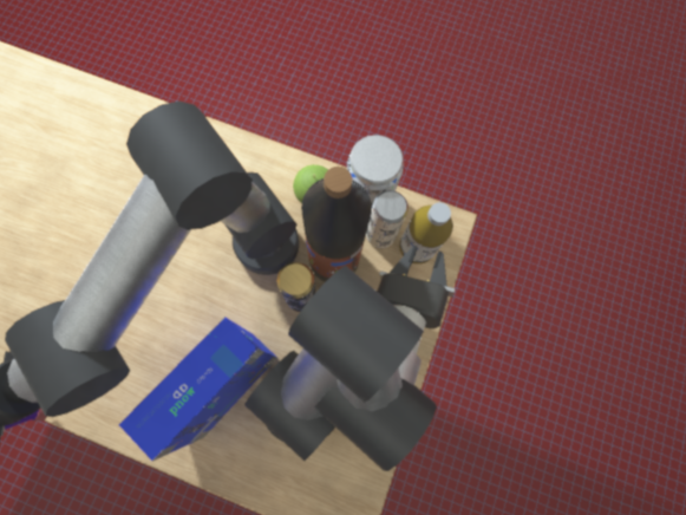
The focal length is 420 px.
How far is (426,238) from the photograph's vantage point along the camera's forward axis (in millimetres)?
640

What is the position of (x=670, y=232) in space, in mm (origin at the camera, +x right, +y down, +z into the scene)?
(1389, -108, 1819)

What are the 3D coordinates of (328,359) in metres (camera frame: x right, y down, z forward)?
(-0.014, 0.103, 0.426)

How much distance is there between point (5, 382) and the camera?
0.497 metres

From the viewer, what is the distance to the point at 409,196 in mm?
790

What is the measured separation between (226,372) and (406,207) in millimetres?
346

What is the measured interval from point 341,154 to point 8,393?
5.107ft

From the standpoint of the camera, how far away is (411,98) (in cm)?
196.1

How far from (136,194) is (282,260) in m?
0.322

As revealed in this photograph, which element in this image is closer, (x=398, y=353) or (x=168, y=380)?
(x=398, y=353)

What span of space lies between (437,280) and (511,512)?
133.8 centimetres

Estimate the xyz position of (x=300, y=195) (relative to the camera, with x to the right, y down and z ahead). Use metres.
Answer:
(-0.072, -0.106, 0.727)

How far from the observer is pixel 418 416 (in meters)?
0.466

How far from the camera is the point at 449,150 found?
189.3 centimetres

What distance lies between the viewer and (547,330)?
1.684 metres

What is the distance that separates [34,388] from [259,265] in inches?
13.97

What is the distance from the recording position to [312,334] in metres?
0.423

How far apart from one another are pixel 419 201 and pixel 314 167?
0.206 meters

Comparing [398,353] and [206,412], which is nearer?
[398,353]

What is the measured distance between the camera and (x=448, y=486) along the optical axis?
1.514 meters
